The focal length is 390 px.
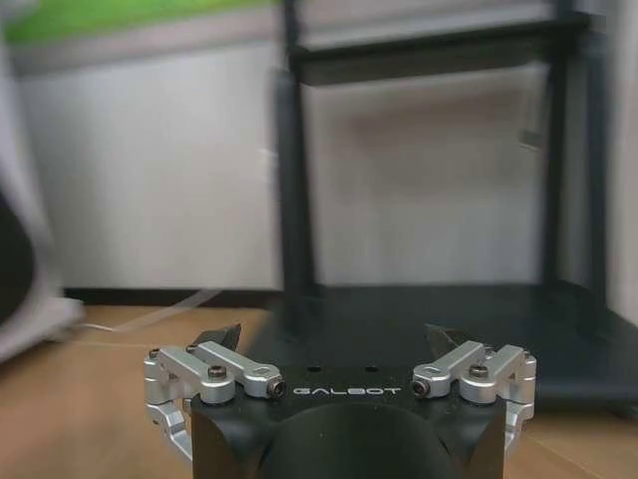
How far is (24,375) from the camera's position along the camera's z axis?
85.3 centimetres

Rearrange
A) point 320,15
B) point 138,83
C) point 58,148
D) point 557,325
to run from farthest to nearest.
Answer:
point 58,148, point 138,83, point 320,15, point 557,325

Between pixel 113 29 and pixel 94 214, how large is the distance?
0.512 meters

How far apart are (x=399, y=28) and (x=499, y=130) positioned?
32.5 centimetres

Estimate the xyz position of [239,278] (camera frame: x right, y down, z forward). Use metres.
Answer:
(-0.210, 0.102, 1.113)

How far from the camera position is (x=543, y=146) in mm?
785

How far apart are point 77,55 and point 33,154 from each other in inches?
12.70

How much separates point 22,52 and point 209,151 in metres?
0.607

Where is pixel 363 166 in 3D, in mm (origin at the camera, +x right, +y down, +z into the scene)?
(123, -190, 966)

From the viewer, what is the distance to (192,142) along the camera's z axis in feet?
3.423

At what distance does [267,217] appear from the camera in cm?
105.0

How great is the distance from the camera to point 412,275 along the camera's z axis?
1003mm

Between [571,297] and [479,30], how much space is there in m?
0.567

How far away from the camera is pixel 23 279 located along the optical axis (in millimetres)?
865

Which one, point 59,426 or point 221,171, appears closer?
point 59,426

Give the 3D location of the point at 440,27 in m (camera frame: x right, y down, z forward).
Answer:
(0.278, -0.474, 0.850)

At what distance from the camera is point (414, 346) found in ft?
2.226

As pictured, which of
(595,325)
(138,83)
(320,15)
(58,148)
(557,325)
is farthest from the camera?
(58,148)

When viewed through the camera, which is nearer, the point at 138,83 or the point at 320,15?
the point at 320,15

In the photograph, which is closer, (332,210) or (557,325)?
(557,325)

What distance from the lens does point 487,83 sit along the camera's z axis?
2.841ft

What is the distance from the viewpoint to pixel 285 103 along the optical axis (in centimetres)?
71.1

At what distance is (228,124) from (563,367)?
0.886 metres
